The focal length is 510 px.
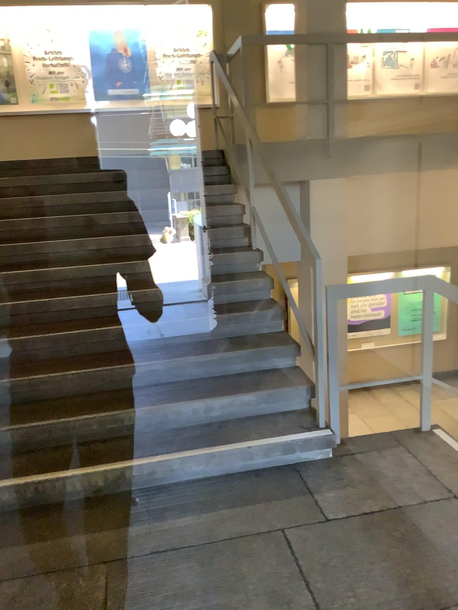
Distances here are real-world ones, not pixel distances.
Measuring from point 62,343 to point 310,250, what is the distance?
1645 millimetres

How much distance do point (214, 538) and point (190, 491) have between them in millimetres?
376

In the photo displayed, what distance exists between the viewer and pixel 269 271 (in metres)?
3.62

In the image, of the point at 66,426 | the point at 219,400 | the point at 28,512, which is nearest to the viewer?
the point at 28,512

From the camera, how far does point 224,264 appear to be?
12.8ft

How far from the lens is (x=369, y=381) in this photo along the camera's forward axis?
2977 millimetres

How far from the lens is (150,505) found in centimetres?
248

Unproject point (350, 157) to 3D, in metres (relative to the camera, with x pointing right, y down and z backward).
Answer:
(1.19, -1.37, -4.92)

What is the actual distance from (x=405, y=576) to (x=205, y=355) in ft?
5.48

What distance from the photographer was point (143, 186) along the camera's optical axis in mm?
4727

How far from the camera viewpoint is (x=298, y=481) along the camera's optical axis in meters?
2.62

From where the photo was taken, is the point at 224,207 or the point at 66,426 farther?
the point at 224,207

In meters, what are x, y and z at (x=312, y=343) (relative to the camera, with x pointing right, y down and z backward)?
(0.49, 0.26, -2.95)

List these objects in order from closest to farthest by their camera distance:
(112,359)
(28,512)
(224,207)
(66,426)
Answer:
1. (112,359)
2. (28,512)
3. (66,426)
4. (224,207)

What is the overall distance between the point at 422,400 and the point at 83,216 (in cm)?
251

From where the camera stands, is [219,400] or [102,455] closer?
[102,455]

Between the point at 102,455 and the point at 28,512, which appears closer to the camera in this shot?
the point at 28,512

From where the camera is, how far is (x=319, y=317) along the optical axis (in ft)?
9.36

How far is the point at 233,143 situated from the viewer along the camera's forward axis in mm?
4477

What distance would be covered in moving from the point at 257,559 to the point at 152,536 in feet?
1.60

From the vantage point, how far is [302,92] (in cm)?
468

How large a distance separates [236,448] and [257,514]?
0.40 m

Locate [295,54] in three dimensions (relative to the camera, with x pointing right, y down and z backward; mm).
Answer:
(616, -2215, -4594)
